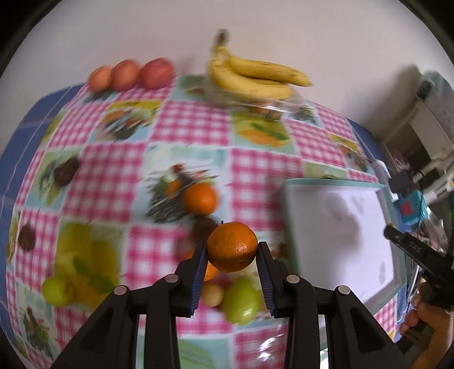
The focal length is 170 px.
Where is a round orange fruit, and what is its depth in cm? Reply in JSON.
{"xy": [232, 246], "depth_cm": 9.9}
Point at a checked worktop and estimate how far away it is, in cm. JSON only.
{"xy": [187, 125], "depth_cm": 26.2}
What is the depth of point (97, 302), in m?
0.133
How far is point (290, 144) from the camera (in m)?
0.291
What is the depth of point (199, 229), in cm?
17.4
